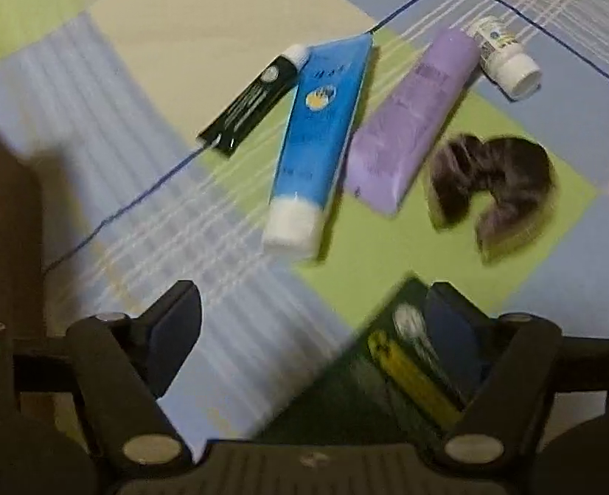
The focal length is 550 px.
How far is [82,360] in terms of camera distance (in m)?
0.087

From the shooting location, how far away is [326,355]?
9.87 inches

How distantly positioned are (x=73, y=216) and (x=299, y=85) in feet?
0.485

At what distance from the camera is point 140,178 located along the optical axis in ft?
0.966

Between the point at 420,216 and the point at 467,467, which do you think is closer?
the point at 467,467

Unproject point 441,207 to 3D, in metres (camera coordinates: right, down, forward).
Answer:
(0.064, -0.018, 0.252)

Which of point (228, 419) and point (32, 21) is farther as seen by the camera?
point (32, 21)

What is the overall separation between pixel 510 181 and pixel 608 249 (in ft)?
0.245

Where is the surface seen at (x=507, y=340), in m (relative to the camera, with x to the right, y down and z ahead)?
(0.038, 0.018, 0.098)

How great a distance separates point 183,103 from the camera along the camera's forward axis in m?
0.311

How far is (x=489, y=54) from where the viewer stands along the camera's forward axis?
0.283 m

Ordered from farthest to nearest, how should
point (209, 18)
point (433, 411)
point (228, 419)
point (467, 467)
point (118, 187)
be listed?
point (209, 18) > point (118, 187) > point (228, 419) > point (433, 411) > point (467, 467)

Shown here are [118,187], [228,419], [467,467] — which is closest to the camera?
[467,467]

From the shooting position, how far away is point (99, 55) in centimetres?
33.3

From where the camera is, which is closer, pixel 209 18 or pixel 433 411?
pixel 433 411

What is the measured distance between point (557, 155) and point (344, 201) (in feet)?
0.396

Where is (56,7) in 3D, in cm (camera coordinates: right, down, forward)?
(-19.0, -17.4, 35.7)

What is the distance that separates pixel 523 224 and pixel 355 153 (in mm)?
95

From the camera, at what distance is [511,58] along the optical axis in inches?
10.96

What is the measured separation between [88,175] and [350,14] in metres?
0.190

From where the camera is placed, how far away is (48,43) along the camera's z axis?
343 millimetres

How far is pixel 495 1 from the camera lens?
32.5cm
